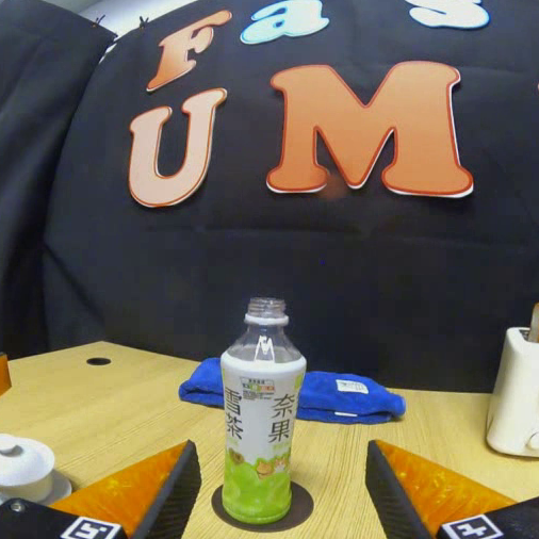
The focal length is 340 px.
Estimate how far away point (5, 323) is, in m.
0.736
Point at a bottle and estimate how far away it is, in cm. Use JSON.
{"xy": [259, 362], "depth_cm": 19.9}
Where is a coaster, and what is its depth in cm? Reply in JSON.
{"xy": [301, 503], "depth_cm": 25.6}
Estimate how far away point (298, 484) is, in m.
0.292
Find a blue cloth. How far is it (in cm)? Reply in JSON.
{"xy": [335, 402], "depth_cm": 44.7}
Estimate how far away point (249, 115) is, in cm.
59.8
